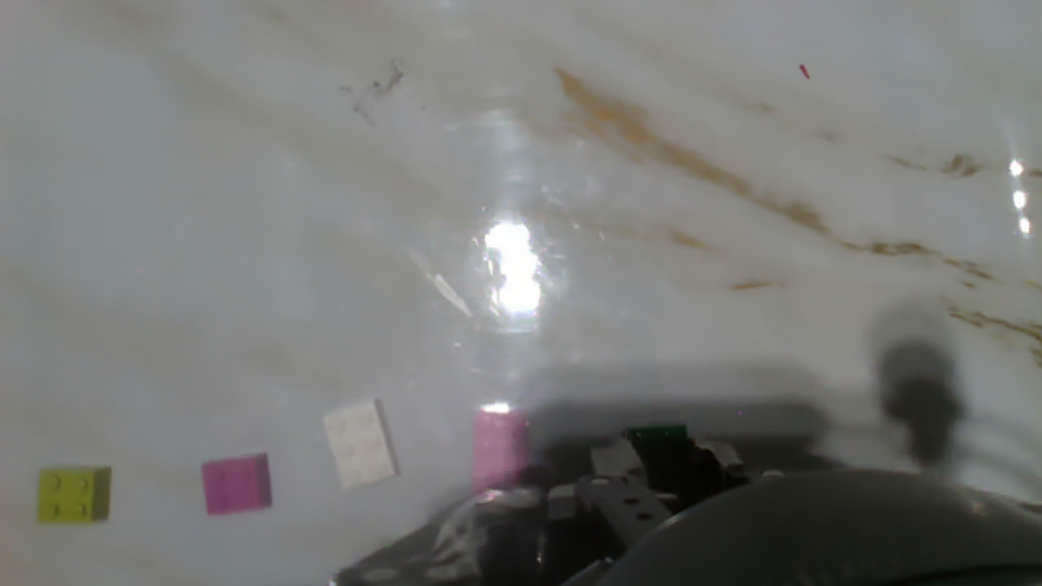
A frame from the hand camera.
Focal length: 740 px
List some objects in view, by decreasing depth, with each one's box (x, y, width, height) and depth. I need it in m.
magenta toy brick: [472, 404, 57, 86], 0.221 m
white toy brick: [324, 400, 73, 88], 0.219 m
magenta toy brick: [202, 454, 70, 62], 0.219 m

